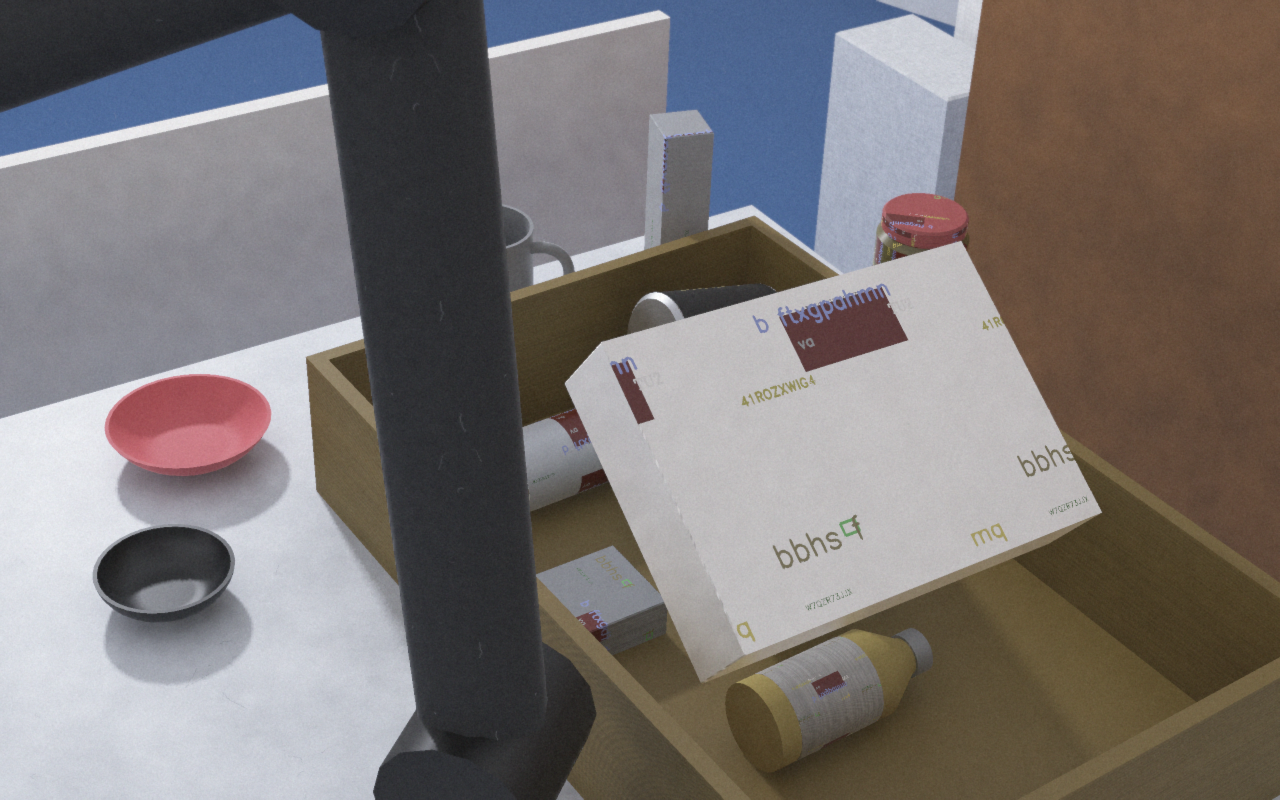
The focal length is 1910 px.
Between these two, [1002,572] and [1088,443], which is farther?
[1088,443]

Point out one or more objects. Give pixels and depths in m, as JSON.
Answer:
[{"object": "bowl", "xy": [188, 423], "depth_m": 1.486}]

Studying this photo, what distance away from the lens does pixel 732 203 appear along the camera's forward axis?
3.424m

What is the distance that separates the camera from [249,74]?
3794 millimetres

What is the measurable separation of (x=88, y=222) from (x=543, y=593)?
2.262ft

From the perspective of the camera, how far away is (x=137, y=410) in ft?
4.838

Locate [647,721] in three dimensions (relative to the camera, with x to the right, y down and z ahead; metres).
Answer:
(0.004, 0.180, 1.073)

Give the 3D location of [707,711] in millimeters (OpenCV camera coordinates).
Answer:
(44, 203, 1244)

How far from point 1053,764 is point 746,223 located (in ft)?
1.723

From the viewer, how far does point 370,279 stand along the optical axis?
82.3 centimetres

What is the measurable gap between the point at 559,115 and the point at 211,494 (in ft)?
1.982

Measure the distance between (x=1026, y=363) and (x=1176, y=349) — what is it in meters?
0.217

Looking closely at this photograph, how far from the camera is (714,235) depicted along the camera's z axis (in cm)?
152.2

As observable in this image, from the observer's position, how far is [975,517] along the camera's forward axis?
1.195m

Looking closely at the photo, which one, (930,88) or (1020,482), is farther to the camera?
(930,88)

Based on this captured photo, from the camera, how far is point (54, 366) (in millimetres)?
1691

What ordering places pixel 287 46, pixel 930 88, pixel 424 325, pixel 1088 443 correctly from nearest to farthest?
pixel 424 325
pixel 1088 443
pixel 930 88
pixel 287 46

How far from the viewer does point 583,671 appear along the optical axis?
112.5cm
